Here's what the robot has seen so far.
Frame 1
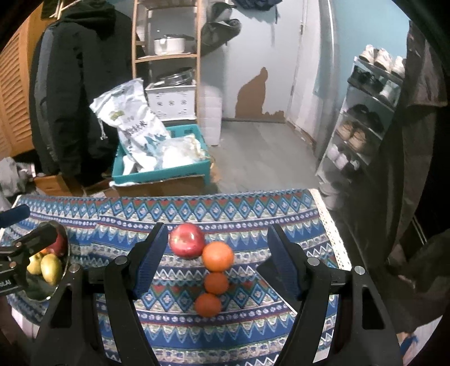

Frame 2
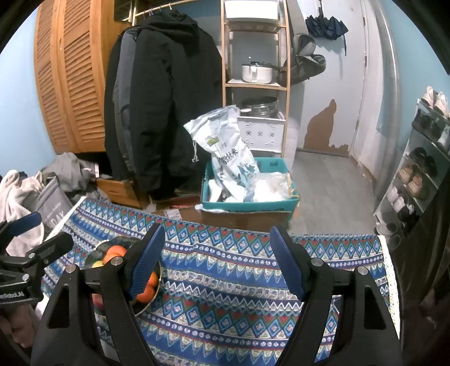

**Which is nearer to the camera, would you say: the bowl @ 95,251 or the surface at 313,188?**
The bowl @ 95,251 is closer.

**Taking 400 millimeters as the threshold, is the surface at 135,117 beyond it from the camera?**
yes

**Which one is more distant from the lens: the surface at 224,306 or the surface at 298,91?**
It's the surface at 298,91.

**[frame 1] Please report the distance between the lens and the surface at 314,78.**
Maybe 1200 millimeters.

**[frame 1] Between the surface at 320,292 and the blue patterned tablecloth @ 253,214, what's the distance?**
roughly 363 millimeters

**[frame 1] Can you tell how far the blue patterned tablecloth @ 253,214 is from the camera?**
410 millimeters.

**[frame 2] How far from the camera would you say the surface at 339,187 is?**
1131 millimeters or so.

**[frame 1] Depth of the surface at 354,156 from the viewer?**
Roughly 759 millimeters from the viewpoint.

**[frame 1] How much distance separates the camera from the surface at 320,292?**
About 51 millimeters from the camera.

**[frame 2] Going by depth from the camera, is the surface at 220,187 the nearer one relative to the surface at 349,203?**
yes

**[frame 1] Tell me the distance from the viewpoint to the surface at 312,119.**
Around 1399 millimeters.

